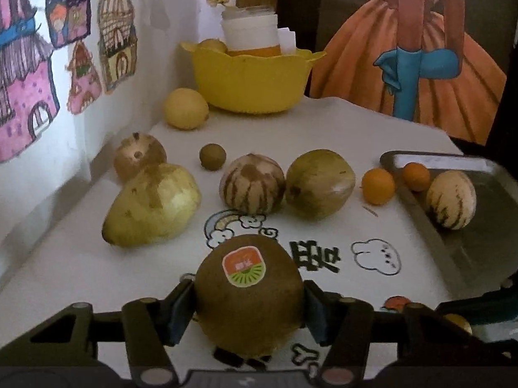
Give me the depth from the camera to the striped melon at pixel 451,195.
232 mm, roughly.
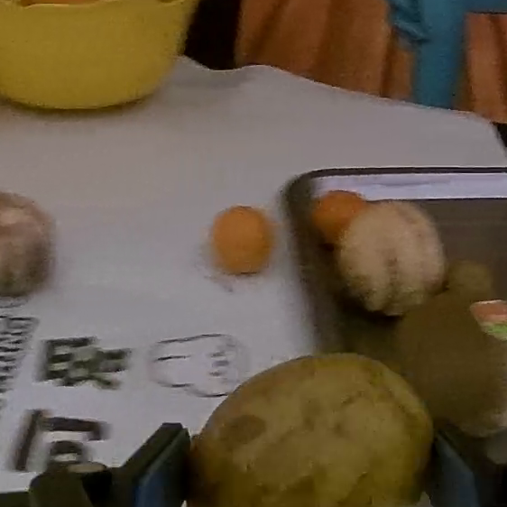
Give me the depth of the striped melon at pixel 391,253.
308 mm, roughly.
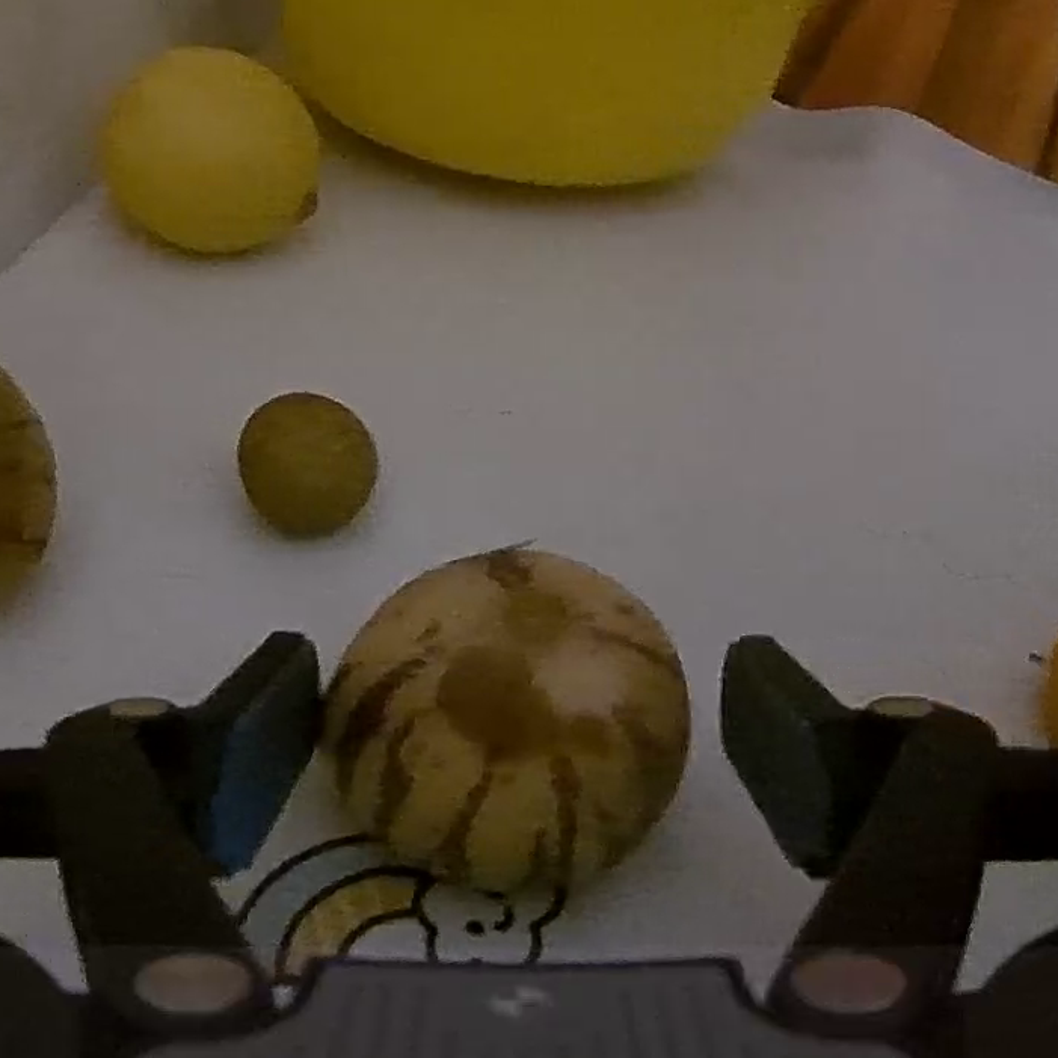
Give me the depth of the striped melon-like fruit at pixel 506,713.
137 mm, roughly.
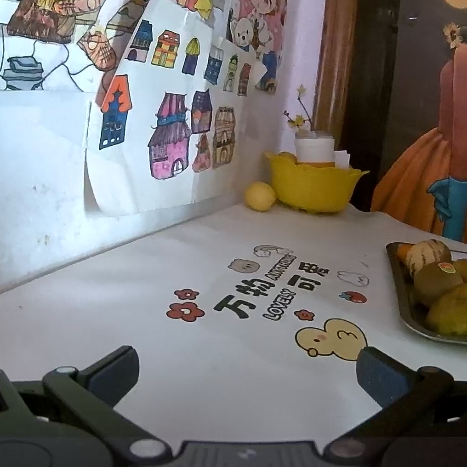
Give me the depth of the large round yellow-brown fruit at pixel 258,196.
617 mm, roughly.
